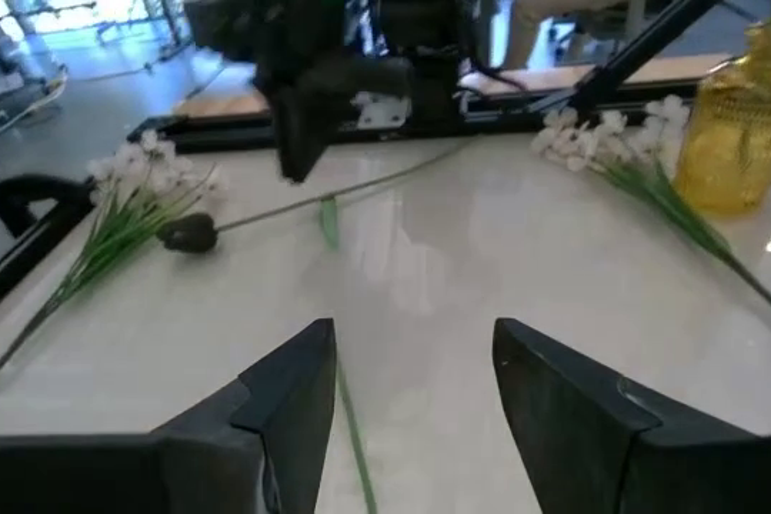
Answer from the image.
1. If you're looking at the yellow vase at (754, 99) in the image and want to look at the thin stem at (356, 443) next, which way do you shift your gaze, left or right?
left
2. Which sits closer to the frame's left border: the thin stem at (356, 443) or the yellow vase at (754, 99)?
the thin stem
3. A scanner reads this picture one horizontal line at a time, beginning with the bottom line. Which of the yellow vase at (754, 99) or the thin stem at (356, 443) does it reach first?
the thin stem
